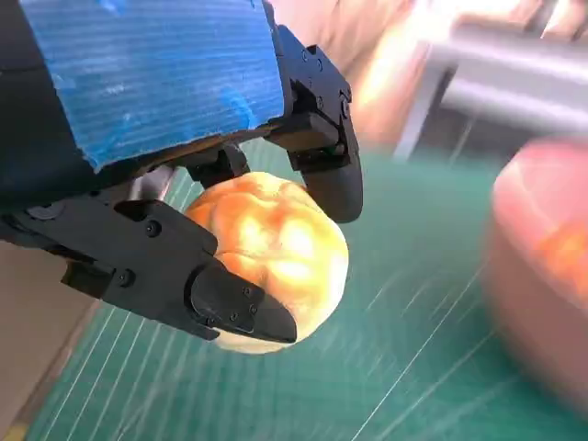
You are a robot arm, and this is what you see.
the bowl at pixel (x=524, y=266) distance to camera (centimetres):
17
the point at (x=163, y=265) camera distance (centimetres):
8
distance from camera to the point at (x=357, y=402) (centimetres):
20
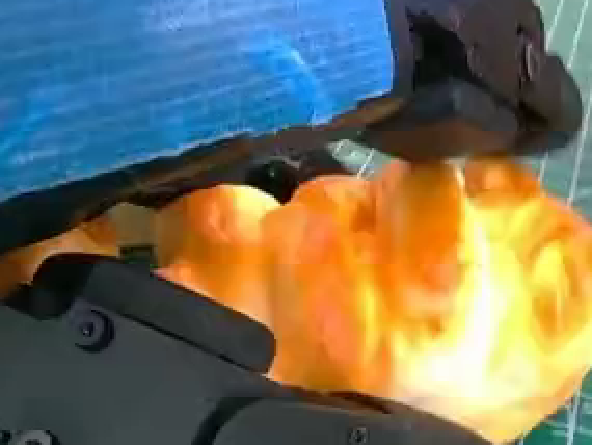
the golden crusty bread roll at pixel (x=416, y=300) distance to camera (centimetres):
12
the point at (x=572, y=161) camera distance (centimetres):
24
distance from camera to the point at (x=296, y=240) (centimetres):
13
